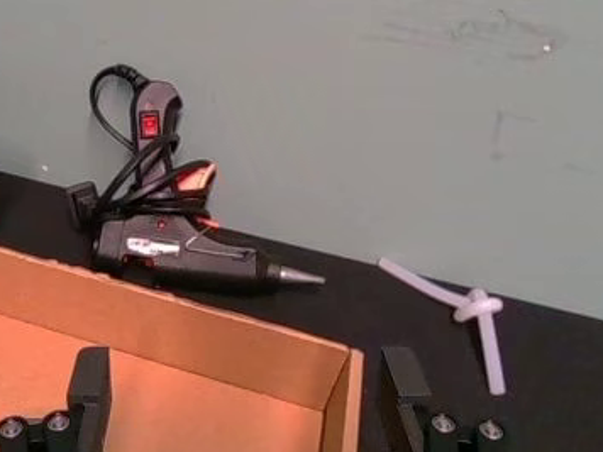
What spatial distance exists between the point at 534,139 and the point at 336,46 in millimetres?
113

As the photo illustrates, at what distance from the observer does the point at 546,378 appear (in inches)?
14.42

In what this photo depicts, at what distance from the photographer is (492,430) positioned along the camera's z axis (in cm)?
16.4

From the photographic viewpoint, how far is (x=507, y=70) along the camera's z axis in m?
0.34

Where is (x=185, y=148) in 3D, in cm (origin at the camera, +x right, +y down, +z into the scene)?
(-6.9, -4.6, 38.9)

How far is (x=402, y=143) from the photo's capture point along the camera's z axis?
0.37m

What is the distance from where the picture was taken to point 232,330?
298 mm

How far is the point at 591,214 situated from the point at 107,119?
276 mm

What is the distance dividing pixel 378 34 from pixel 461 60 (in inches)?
1.70

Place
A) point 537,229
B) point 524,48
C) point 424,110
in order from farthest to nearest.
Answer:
point 537,229, point 424,110, point 524,48

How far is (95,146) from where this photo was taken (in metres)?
0.40

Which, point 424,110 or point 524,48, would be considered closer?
point 524,48

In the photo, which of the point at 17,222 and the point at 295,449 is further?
the point at 17,222

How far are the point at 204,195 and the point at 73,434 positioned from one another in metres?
0.22

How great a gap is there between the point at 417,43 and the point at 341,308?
0.15 m

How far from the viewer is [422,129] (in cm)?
36.2

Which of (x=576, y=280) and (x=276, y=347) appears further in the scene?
(x=576, y=280)

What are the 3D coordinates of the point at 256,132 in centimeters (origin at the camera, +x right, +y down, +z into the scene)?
(-2.6, -5.3, 37.7)

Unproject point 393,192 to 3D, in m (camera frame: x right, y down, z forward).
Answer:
(0.051, -0.020, 0.386)

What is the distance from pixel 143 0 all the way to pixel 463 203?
0.21m

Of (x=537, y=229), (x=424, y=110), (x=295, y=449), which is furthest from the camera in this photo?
(x=537, y=229)

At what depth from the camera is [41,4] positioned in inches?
13.91

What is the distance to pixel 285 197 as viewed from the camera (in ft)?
1.31
